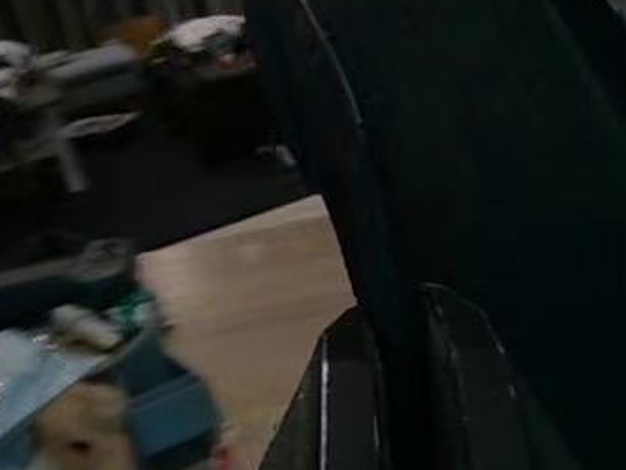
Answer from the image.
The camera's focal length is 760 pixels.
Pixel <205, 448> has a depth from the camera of 16 inches.
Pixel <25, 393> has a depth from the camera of 14 inches.
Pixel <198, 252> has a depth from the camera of 25 inches.
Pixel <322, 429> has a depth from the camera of 3 inches.
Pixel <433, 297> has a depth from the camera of 4 inches.
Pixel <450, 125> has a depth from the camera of 6 inches.
